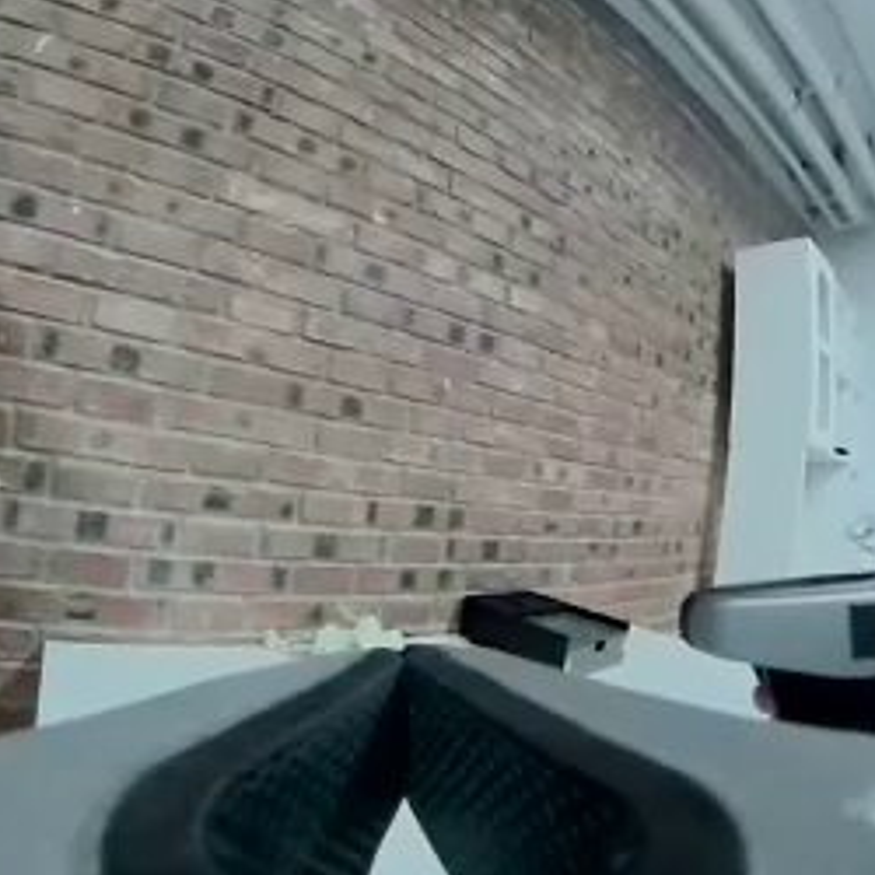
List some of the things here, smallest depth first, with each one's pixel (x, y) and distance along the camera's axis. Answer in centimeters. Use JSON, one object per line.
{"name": "black box", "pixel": [530, 624], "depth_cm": 87.7}
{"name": "white cabinet", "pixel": [796, 386], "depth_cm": 143.3}

